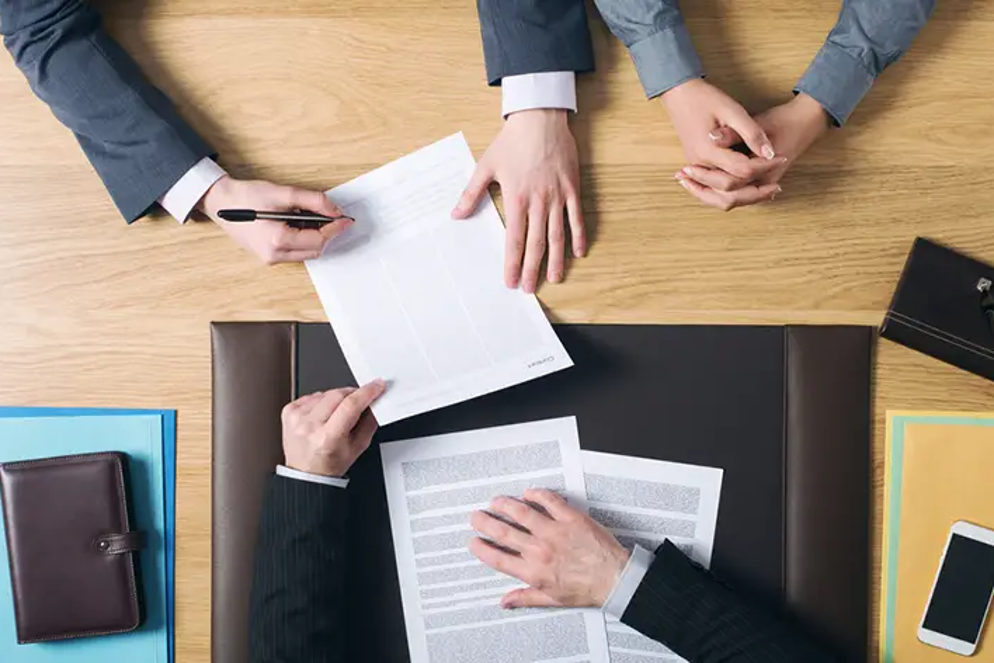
Input: 0.034 metres of clearance, enough for the white smartphone?
Output: no
Input: The black pen at (x=281, y=218) to the white document at (x=468, y=586), how far in m? Tell me briefly.
Output: I'd say 0.4 metres.
Input: The black leather wallet is how far from the camera in m? Tell me briefly.
Output: Estimated at 1.3 metres.
